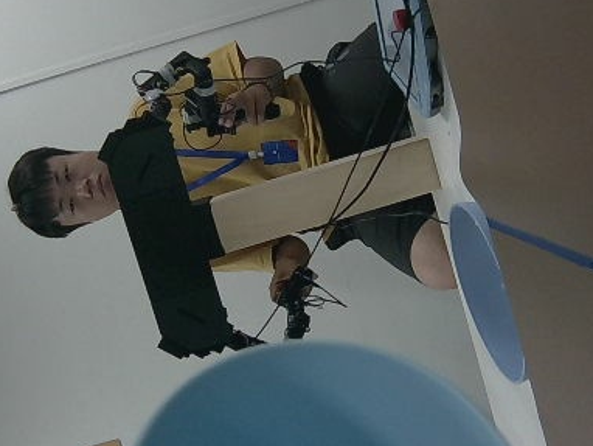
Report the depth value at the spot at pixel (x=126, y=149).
Approx. 121.6 cm.
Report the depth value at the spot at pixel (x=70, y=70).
Approx. 243.9 cm.
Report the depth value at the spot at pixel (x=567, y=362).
Approx. 56.9 cm.
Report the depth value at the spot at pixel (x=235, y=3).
Approx. 245.0 cm.
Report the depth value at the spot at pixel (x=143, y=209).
Approx. 123.0 cm.
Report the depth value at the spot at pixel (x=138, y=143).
Approx. 121.7 cm.
